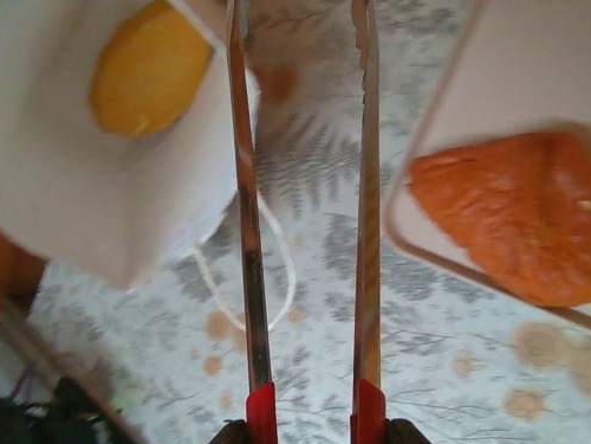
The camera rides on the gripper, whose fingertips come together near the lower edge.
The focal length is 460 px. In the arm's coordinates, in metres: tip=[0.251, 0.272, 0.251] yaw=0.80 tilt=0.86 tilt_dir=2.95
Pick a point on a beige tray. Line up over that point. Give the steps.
Beige tray: at (536, 64)
Going straight down, the gripper lands at: (317, 442)
Error right in the image ~ 0.037 m
Error up in the image ~ 0.226 m
Image right, in the arm's axes = (cos(yaw), sin(yaw)) = (cos(0.80), sin(0.80)) = (0.697, 0.717)
Image up, in the arm's axes = (-sin(yaw), cos(yaw)) = (-0.717, 0.697)
Move = error right * image right + error up * image up = 0.037 * (0.697, 0.717) + 0.226 * (-0.717, 0.697) = (-0.136, 0.184) m
Goal = tip + move = (0.251, 0.272) + (-0.136, 0.184) = (0.115, 0.456) m
Distance to move = sqrt((-0.136)**2 + 0.184**2) = 0.229 m
Lined up before moving (within 0.02 m)? 0.229 >= 0.02, so no
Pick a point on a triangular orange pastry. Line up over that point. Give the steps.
Triangular orange pastry: at (517, 200)
Going straight down, the gripper lands at: (317, 442)
Error right in the image ~ 0.019 m
Error up in the image ~ 0.116 m
Image right, in the arm's axes = (cos(yaw), sin(yaw)) = (cos(0.80), sin(0.80)) = (0.697, 0.717)
Image up, in the arm's axes = (-sin(yaw), cos(yaw)) = (-0.717, 0.697)
Move = error right * image right + error up * image up = 0.019 * (0.697, 0.717) + 0.116 * (-0.717, 0.697) = (-0.070, 0.094) m
Goal = tip + move = (0.251, 0.272) + (-0.070, 0.094) = (0.181, 0.366) m
Distance to move = sqrt((-0.070)**2 + 0.094**2) = 0.117 m
Lined up before moving (within 0.02 m)? 0.117 >= 0.02, so no
